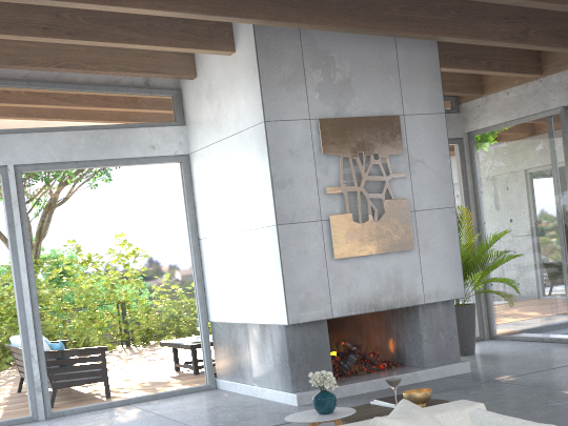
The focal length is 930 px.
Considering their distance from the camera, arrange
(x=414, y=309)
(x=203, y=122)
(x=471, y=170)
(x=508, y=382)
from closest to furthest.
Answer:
(x=508, y=382) → (x=414, y=309) → (x=203, y=122) → (x=471, y=170)

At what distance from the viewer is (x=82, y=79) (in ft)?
33.7

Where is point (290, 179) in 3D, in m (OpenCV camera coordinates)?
(0.07, -0.31, 8.83)

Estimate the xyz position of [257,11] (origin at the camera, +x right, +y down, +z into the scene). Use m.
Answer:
(-0.23, -1.72, 8.15)

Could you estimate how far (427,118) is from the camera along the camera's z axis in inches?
376

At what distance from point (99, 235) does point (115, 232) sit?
7.0 inches

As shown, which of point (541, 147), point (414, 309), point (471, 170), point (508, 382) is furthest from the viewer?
point (471, 170)

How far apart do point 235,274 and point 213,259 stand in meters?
0.62

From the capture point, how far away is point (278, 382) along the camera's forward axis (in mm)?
9060

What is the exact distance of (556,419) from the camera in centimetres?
672

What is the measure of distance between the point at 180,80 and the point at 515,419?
25.3 ft

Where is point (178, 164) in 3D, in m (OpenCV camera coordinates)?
(-1.19, -0.54, 10.65)

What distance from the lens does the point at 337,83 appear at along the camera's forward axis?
9.13 m

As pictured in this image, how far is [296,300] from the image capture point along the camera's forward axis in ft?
28.7

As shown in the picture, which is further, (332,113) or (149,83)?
(149,83)

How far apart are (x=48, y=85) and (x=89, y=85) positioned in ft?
1.44

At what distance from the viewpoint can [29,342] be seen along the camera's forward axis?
9.70 m

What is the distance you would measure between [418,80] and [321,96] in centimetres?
114

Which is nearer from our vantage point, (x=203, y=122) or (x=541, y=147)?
(x=203, y=122)

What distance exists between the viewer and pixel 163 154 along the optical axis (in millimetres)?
10512

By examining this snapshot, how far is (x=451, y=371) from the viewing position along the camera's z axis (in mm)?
9412

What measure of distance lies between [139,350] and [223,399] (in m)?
1.21

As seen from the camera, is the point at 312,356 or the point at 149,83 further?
the point at 149,83
